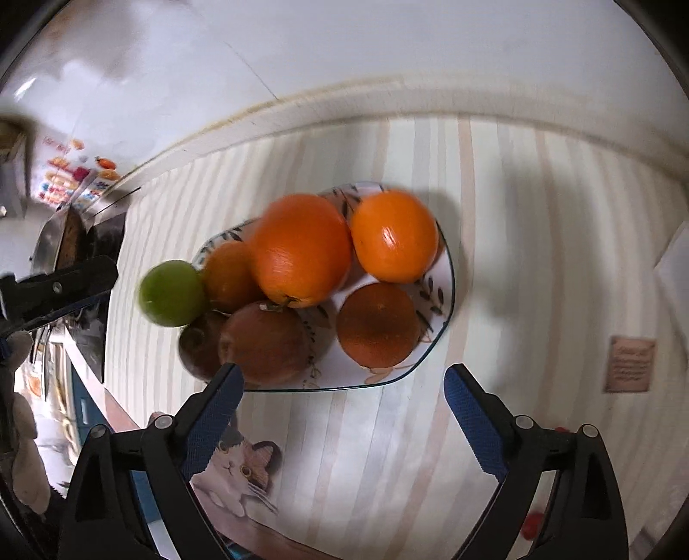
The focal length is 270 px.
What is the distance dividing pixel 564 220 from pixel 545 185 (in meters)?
0.04

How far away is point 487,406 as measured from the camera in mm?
76

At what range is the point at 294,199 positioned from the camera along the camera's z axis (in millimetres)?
169

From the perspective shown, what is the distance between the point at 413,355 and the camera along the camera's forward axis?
0.17 meters

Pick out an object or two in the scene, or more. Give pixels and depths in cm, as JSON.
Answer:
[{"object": "darker orange", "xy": [377, 325], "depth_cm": 15.0}, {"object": "red-brown apple", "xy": [265, 343], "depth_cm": 16.8}, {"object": "plate", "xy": [439, 297], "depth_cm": 17.3}, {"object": "large orange", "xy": [302, 250], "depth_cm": 15.8}, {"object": "glossy orange", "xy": [394, 237], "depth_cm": 15.1}]

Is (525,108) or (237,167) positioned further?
(237,167)

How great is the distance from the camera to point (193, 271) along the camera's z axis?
190mm

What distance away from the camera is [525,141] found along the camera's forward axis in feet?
0.60

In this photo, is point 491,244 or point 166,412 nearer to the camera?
point 491,244

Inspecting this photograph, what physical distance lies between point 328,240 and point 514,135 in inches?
8.55

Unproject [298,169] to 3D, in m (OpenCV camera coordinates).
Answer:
(-0.049, -0.135, 0.268)

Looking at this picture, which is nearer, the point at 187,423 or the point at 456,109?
the point at 187,423

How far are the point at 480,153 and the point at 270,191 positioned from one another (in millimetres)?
224

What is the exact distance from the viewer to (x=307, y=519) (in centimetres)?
19.6

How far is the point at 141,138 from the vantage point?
0.29 m

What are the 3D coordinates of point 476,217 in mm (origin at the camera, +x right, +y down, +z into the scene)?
(110, -62, 194)

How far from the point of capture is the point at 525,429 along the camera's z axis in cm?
6.1

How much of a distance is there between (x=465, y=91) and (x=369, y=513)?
401 millimetres
